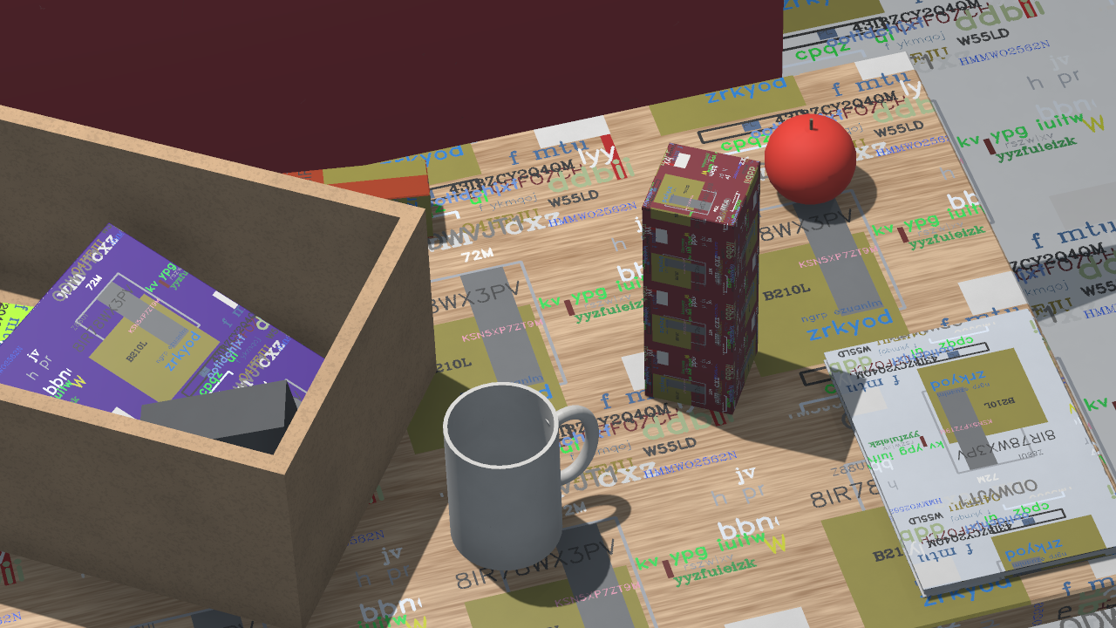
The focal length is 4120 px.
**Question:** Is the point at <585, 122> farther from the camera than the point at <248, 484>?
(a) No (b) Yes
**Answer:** (b) Yes

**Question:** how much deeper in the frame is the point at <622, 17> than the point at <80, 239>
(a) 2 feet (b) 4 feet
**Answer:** (a) 2 feet

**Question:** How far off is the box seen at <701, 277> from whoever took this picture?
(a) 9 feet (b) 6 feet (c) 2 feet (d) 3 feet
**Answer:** (a) 9 feet

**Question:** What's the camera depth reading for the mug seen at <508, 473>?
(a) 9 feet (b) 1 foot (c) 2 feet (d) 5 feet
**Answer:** (a) 9 feet

